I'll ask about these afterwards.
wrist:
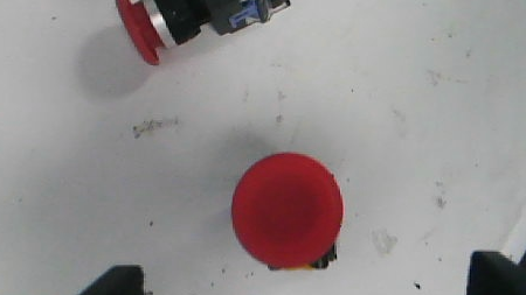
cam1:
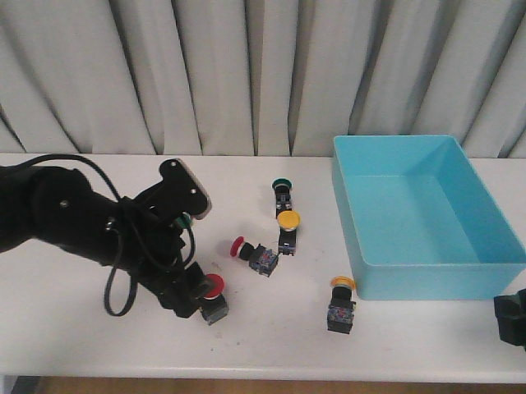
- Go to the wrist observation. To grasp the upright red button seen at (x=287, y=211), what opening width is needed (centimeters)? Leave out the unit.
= 3.7
